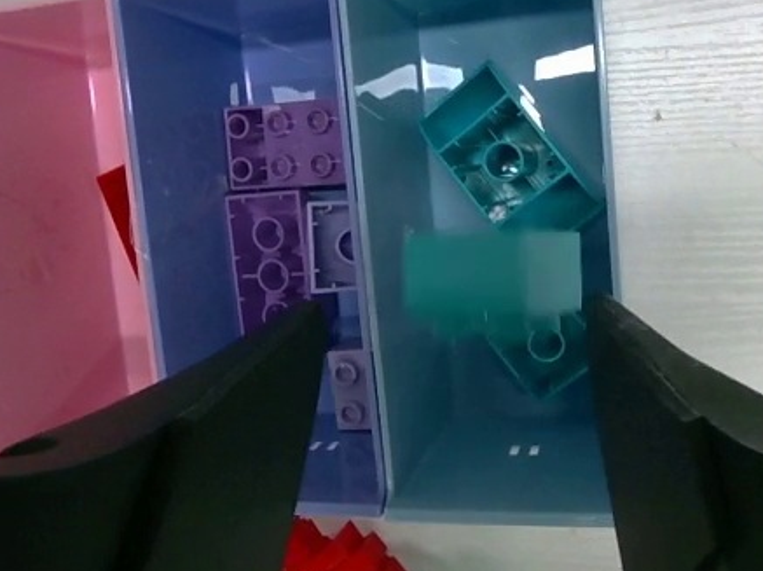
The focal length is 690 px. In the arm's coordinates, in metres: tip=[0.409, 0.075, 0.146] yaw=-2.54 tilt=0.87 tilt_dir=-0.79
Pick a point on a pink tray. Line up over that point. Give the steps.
Pink tray: pixel (30, 297)
Going straight down, the gripper lands at: (530, 265)
Gap right in the image ≈ -0.184 m
Gap up in the image ≈ -0.010 m
Image right, in the arm's axes = (cos(yaw), sin(yaw)) = (cos(-2.54), sin(-2.54)) = (-0.824, -0.566)
Image up, in the arm's axes = (-sin(yaw), cos(yaw)) = (0.566, -0.824)
Move = gap right × image right + gap up × image up = -0.184 × (-0.824, -0.566) + (-0.010) × (0.566, -0.824) = (0.146, 0.112) m
New position = tip + move = (0.409, 0.075) + (0.146, 0.112) = (0.555, 0.187) m
Distance to move = √(0.146² + 0.112²) = 0.184 m
Lined up before moving (within 0.02 m)? 0.184 ≥ 0.02, so no
